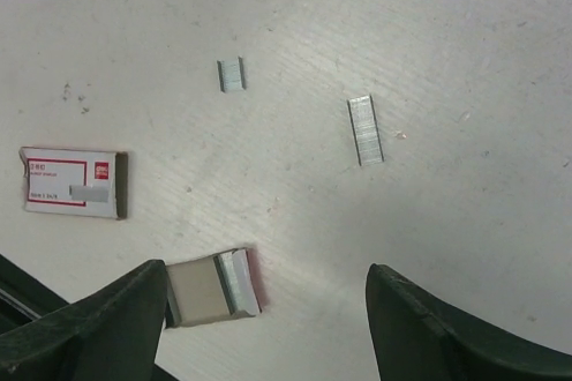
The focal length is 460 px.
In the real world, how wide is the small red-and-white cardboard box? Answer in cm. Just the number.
3.8
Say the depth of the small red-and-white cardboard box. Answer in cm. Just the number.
26.8
